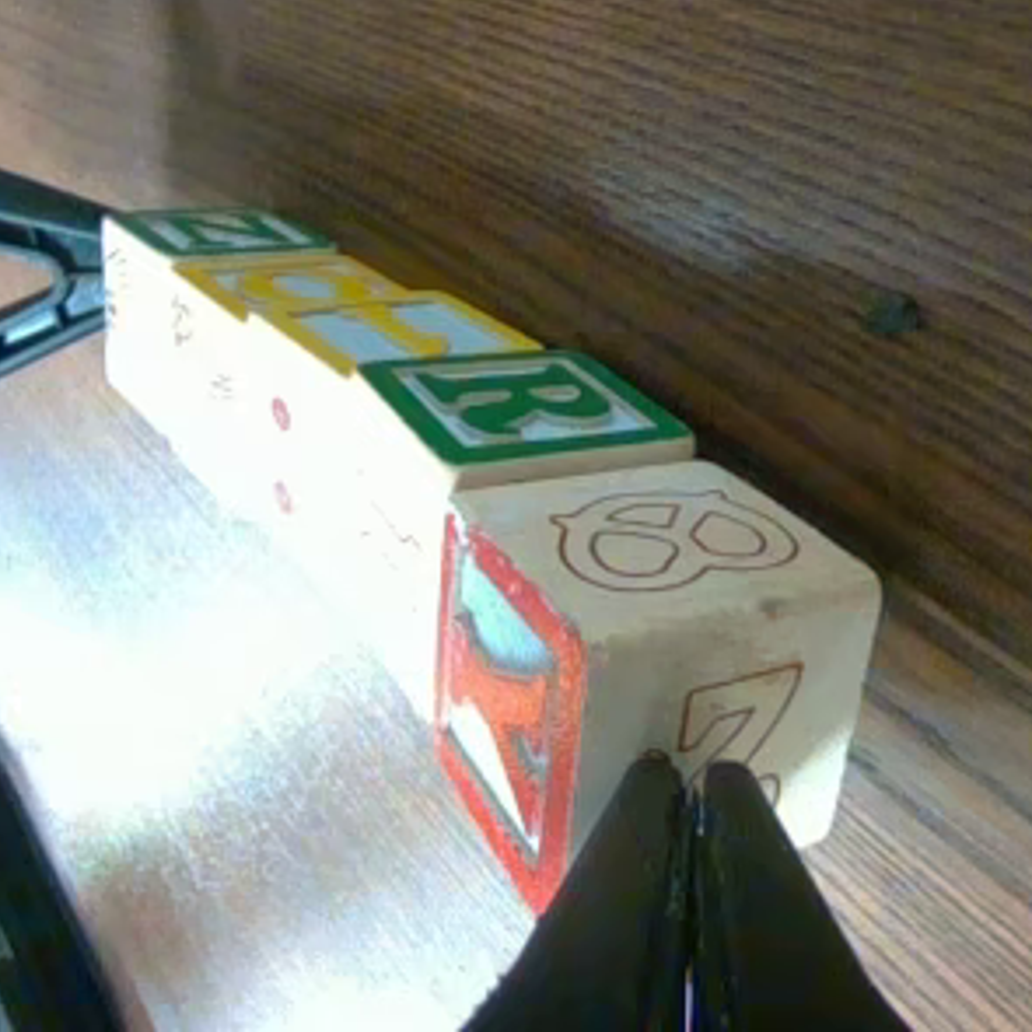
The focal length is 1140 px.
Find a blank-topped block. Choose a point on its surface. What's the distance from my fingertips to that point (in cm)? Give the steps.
Where the fingertips would meet: at (680, 816), depth ≈ 9.5 cm
Blank-topped block: at (659, 617), depth ≈ 9.4 cm
Forward = object depth - fingertip depth = 9.4 - 9.5 = -0.1 cm
Right of the fingertips ≈ -0.2 cm
Down from the fingertips ≈ -1.7 cm
Total distance = √(forward² + right² + down²) = √((-0.1)² + (-0.2)² + (-1.7)²) = 1.7 cm
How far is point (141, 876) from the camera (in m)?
0.349
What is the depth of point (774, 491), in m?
0.127
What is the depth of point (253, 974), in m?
0.283
